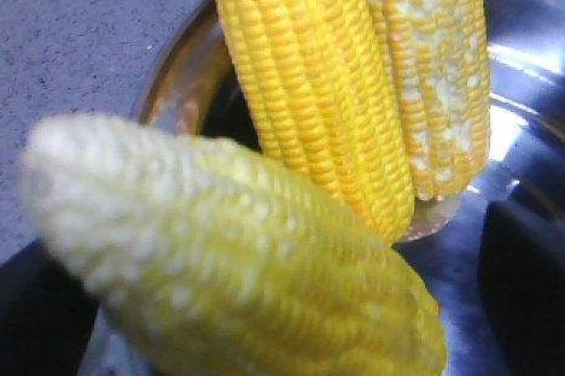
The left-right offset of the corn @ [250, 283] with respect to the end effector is 6 millimetres left.
